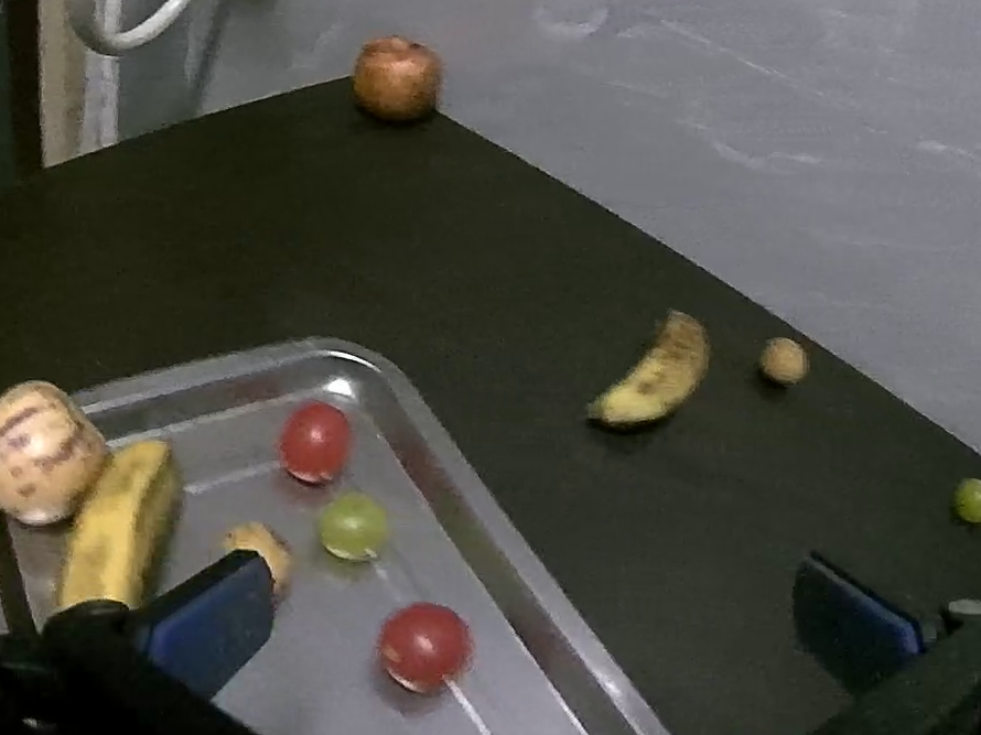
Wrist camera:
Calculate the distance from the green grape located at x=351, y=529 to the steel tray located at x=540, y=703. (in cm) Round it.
The Euclidean distance from the green grape located at x=351, y=529 to the steel tray located at x=540, y=703 measures 10 cm.
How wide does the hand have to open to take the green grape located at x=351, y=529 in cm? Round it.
The true width of the green grape located at x=351, y=529 is 3 cm.
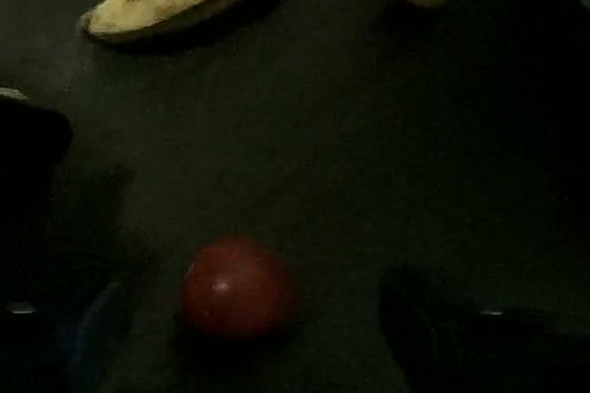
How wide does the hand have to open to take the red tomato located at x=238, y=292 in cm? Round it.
The true width of the red tomato located at x=238, y=292 is 3 cm.
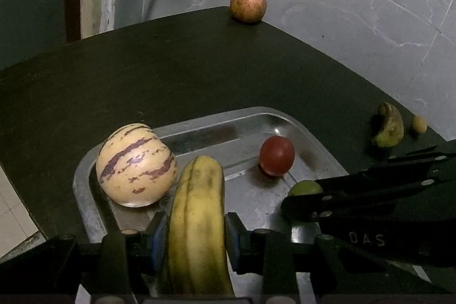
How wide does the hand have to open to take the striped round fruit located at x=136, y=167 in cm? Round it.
The true width of the striped round fruit located at x=136, y=167 is 4 cm.
